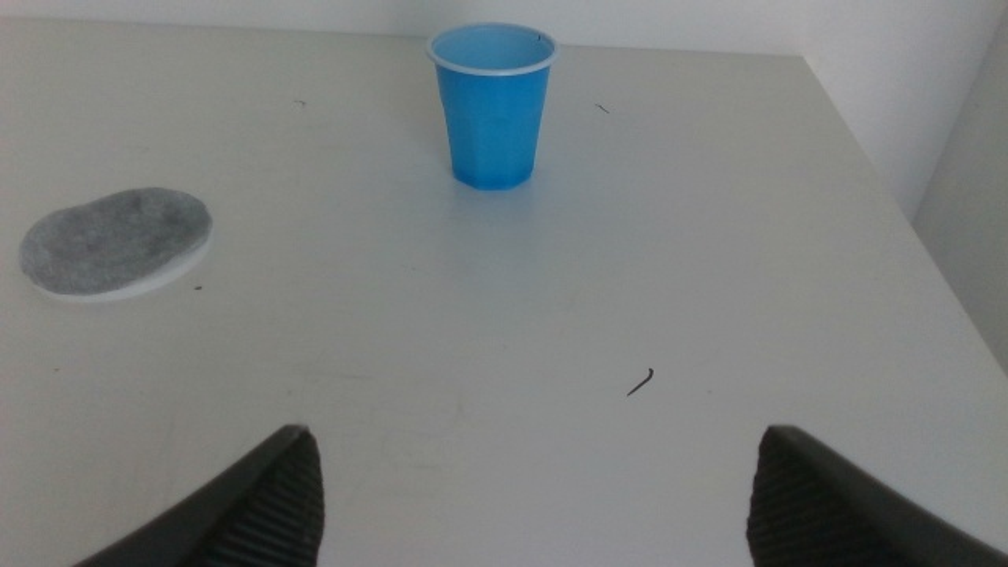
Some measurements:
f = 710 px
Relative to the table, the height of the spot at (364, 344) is 0 cm.
